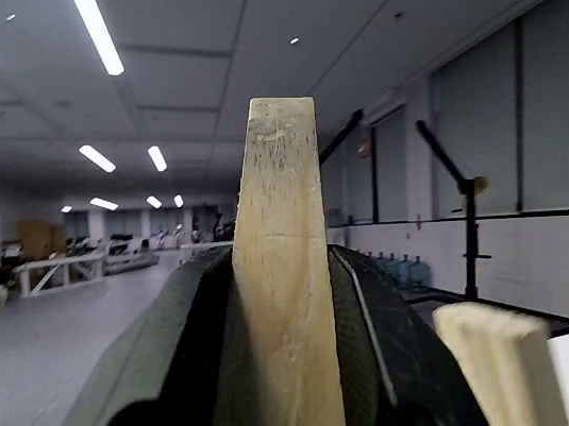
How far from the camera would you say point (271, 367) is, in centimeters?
I'd say 7.0 centimeters.

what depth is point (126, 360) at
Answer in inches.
It's 2.1 inches away.

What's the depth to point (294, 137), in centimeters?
12.2 centimeters from the camera.

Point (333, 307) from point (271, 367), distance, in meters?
Approximately 0.021 meters.

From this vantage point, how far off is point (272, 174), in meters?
0.111 meters, roughly.

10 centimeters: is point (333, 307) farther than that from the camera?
No.

